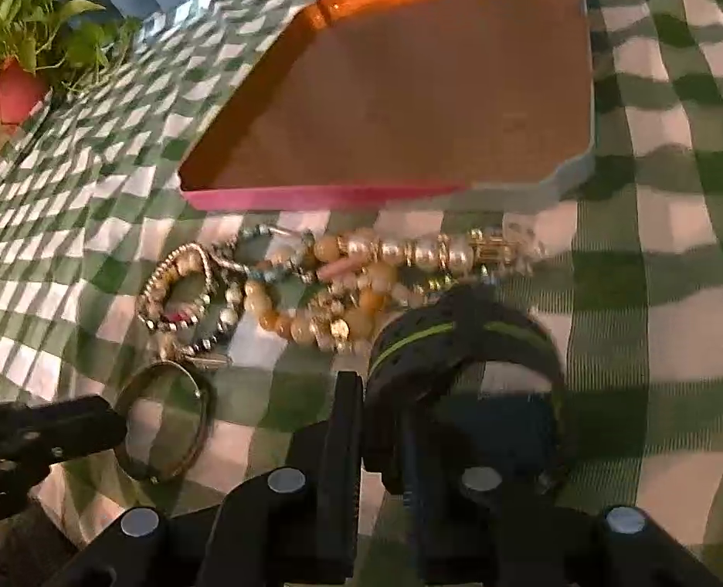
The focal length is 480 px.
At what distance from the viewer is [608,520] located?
0.210 feet

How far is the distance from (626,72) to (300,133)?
0.649 ft

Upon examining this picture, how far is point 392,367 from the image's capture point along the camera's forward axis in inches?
4.29

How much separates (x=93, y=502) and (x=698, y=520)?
0.259 m

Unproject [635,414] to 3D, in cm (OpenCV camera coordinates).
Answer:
(8.3, 3.8, 12.5)

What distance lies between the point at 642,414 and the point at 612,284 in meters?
0.051

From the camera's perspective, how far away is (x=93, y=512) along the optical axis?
0.648 feet

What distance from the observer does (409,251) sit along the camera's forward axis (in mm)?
181

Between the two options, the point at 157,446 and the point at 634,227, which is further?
the point at 157,446

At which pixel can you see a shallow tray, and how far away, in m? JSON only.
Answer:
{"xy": [302, 198], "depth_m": 0.235}

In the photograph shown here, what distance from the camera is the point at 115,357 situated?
0.816 feet

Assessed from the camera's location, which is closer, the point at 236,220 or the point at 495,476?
the point at 495,476

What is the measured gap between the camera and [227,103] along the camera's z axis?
1.050 feet

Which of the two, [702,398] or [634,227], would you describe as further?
[634,227]

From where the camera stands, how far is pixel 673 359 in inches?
4.95

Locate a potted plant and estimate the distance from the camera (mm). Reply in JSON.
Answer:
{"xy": [8, 66], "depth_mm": 541}

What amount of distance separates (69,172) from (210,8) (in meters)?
0.317

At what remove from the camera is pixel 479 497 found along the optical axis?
7.2 centimetres

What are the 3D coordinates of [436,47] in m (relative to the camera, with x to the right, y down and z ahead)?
(0.050, -0.164, 0.284)
